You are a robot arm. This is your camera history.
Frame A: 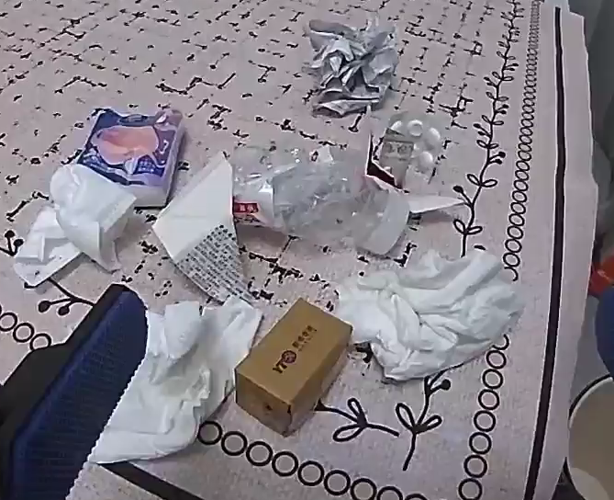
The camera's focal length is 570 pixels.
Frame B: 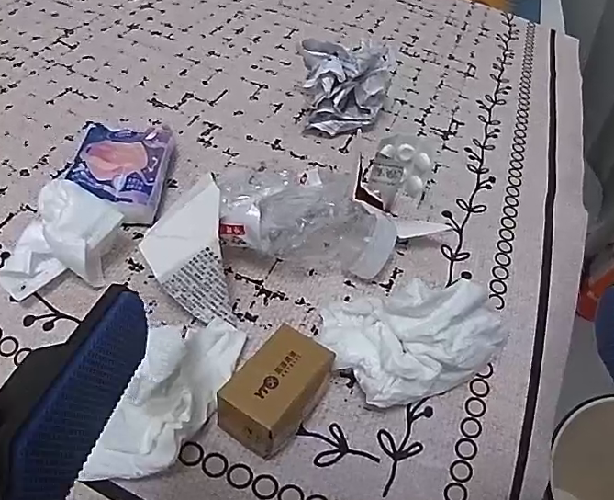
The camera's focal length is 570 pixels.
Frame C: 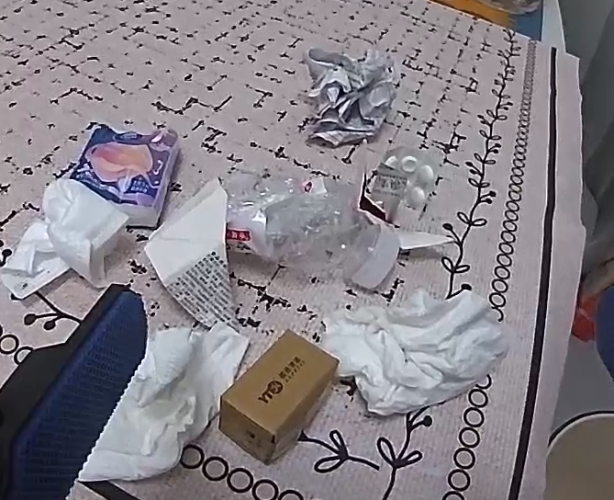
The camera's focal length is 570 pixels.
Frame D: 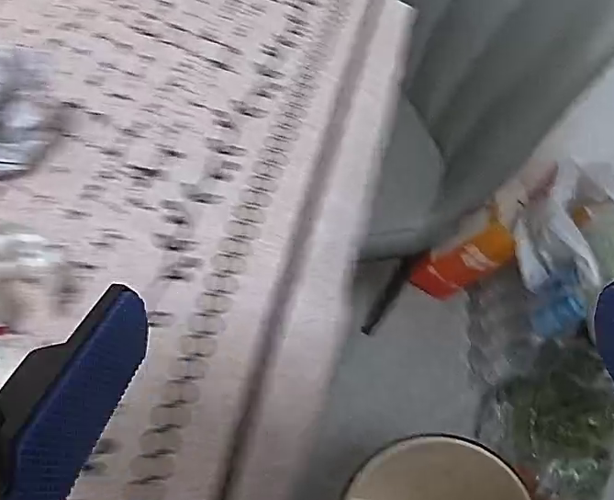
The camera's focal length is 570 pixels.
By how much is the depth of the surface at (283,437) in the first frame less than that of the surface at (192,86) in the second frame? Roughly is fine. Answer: 18 centimetres
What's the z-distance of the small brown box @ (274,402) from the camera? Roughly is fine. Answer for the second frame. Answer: 21 centimetres
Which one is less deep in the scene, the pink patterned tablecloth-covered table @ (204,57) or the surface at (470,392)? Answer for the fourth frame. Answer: The pink patterned tablecloth-covered table @ (204,57)
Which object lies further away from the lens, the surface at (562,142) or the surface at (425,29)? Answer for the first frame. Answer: The surface at (425,29)
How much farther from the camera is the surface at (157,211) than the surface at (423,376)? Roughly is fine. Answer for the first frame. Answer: 6 centimetres
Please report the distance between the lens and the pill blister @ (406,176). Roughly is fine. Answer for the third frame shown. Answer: 33 centimetres
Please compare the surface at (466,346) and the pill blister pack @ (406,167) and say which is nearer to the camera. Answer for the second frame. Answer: The surface at (466,346)
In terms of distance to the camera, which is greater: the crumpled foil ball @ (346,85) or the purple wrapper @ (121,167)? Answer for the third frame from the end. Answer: The crumpled foil ball
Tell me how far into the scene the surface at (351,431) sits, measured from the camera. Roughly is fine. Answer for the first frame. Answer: 23 centimetres
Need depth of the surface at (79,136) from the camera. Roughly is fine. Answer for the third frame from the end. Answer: 35 centimetres
